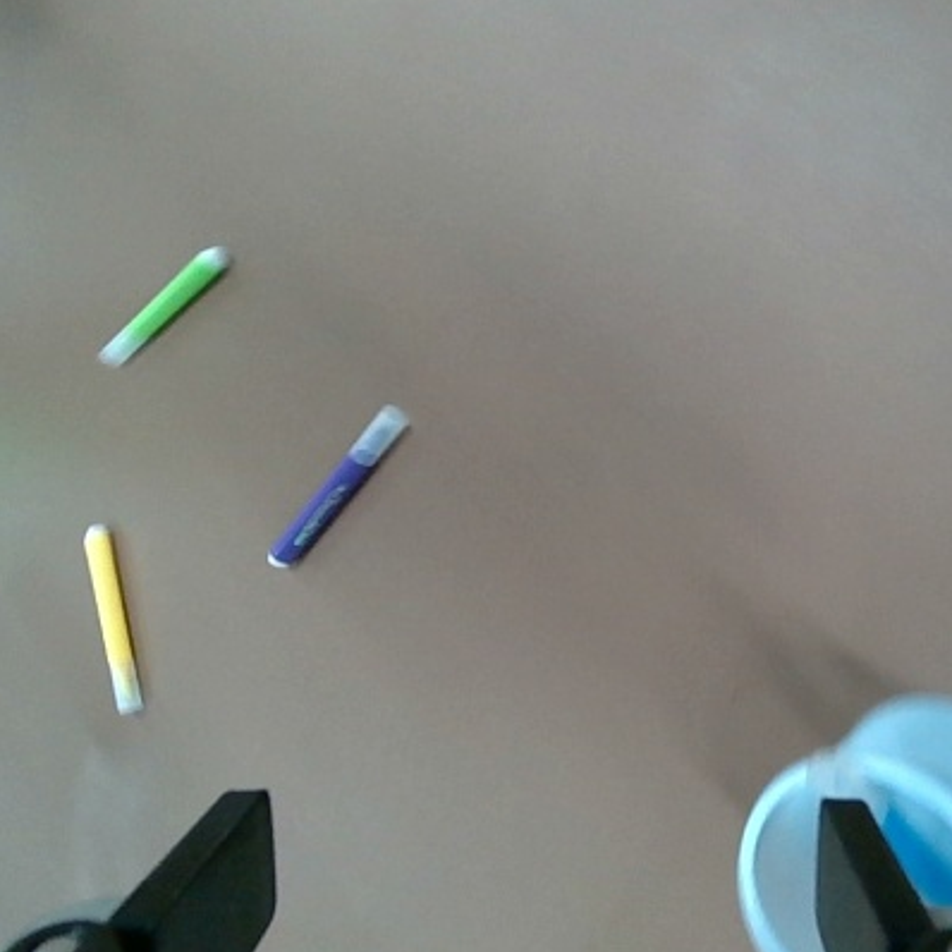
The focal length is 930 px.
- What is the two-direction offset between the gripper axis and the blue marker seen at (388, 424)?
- The in-plane displacement from the gripper axis to the blue marker seen at (388, 424) amounts to 0.112 metres to the left and 0.051 metres up.
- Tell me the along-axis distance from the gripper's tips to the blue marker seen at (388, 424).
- Something like 0.359 metres.
